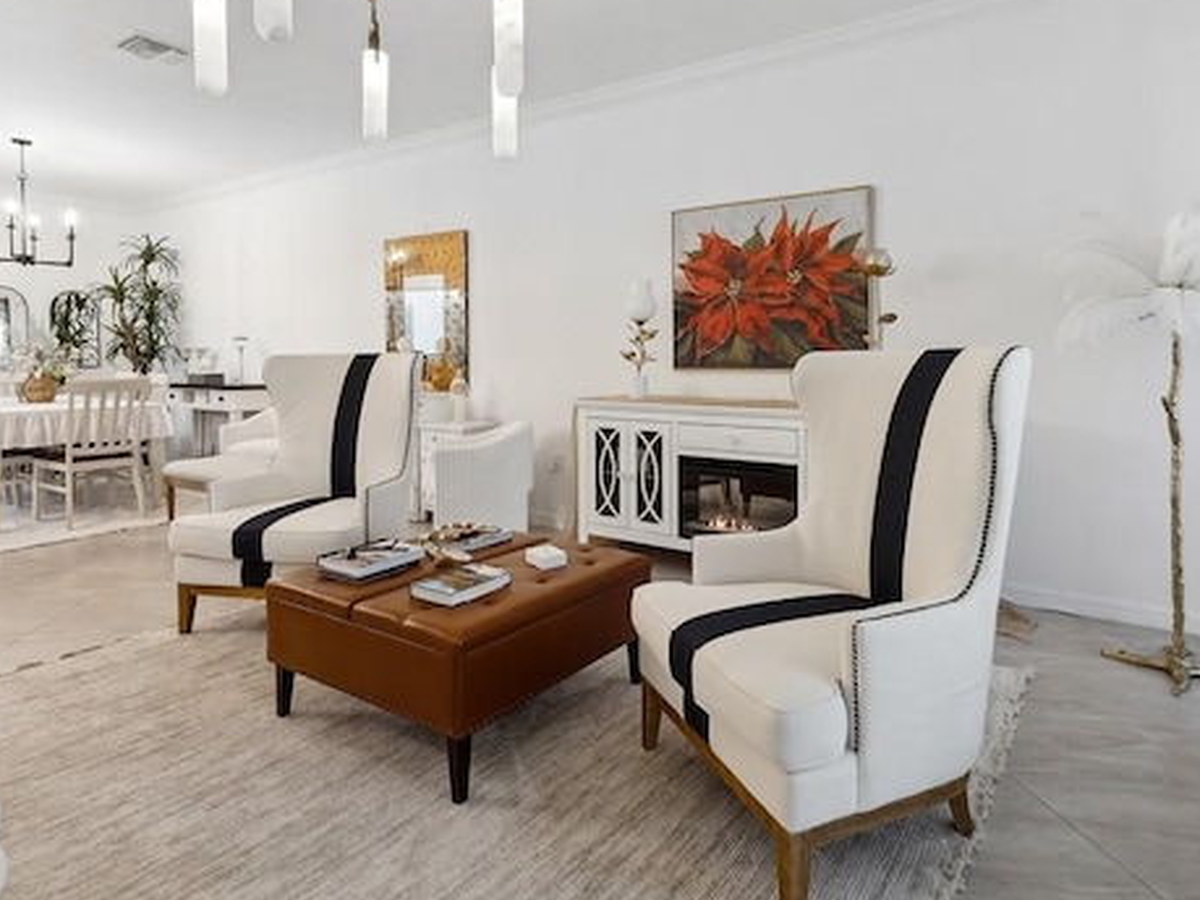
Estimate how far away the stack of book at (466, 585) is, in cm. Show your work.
Edges: (414, 600), (506, 569)
Physical size ≈ 26.2 cm
Size in pixels = √((506 − 414)² + (600 − 569)²) = 97 px
Focal length ≈ 750 px
Distance from the camera = focal length × physical size ÷ size in pixels = 750 × 26.2 ÷ 97 = 202.6 cm
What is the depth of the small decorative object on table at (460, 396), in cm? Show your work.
Edges: (459, 370), (460, 423)
Physical size ≈ 34.7 cm
Size in pixels = √((460 − 459)² + (423 − 370)²) = 53 px
Distance from the camera = focal length × physical size ÷ size in pixels = 750 × 34.7 ÷ 53 = 491.0 cm
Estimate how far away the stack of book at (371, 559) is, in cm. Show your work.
Edges: (319, 574), (424, 548)
Physical size ≈ 32.1 cm
Size in pixels = √((424 − 319)² + (574 − 548)²) = 108 px
Distance from the camera = focal length × physical size ÷ size in pixels = 750 × 32.1 ÷ 108 = 222.9 cm
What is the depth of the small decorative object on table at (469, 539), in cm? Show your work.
Edges: (422, 540), (511, 540)
Physical size ≈ 30.1 cm
Size in pixels = 511 − 422 = 89 px
Distance from the camera = focal length × physical size ÷ size in pixels = 750 × 30.1 ÷ 89 = 253.7 cm
